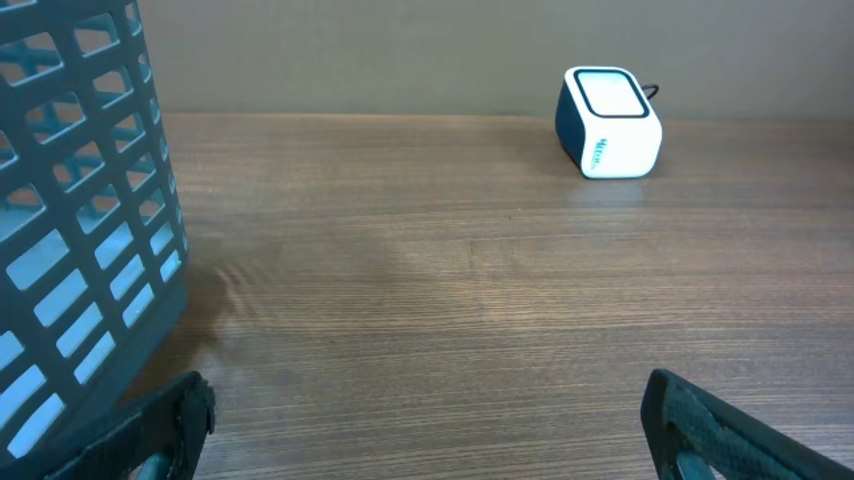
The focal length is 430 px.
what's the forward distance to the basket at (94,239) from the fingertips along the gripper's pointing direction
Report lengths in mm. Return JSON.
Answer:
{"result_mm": 110}
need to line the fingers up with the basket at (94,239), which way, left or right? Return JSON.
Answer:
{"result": "left"}
